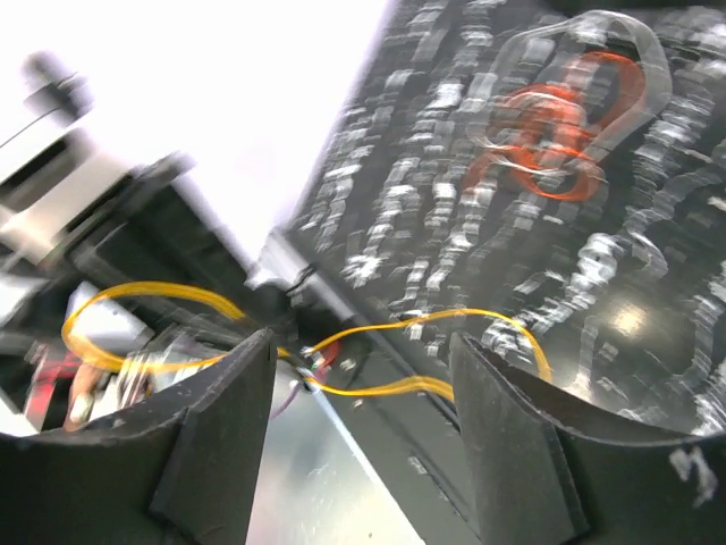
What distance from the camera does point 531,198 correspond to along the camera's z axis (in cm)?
47.1

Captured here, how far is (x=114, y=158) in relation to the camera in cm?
21.0

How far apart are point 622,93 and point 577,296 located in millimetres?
200

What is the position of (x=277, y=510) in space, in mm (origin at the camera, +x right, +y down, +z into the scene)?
(-139, 358, 678)

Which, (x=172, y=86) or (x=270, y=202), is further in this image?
(x=270, y=202)

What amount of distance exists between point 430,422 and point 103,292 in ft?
1.275

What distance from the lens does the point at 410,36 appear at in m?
0.695

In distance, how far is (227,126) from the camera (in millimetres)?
763

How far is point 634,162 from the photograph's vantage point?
15.68 inches

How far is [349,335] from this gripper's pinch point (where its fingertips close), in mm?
488

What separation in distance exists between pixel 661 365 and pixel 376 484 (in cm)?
34.6

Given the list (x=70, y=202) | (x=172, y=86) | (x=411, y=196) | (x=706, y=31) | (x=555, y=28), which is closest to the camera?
(x=70, y=202)

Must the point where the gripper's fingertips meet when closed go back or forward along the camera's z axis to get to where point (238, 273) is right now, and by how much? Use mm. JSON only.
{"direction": "forward", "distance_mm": 83}

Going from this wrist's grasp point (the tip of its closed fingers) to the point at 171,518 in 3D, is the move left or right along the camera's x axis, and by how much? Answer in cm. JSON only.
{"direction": "left", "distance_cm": 2.8}

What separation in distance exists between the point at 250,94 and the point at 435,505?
0.683 m

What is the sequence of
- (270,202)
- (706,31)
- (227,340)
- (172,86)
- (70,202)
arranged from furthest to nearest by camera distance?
(270,202) > (172,86) > (706,31) > (227,340) > (70,202)

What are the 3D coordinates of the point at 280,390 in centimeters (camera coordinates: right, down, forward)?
(-14.5, 18.9, 74.4)

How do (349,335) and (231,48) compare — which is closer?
(349,335)

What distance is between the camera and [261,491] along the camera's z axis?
2.369 ft

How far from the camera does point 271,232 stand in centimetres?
89.8

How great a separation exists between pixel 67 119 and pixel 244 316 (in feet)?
0.372

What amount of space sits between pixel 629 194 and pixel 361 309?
36.5cm

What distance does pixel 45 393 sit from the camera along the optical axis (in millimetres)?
786

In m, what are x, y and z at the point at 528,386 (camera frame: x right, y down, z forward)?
(0.033, 0.023, 0.092)

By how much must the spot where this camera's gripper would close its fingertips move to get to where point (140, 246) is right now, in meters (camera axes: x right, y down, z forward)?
(-0.105, -0.034, 0.058)

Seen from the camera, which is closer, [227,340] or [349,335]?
[227,340]

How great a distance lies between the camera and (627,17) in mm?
433
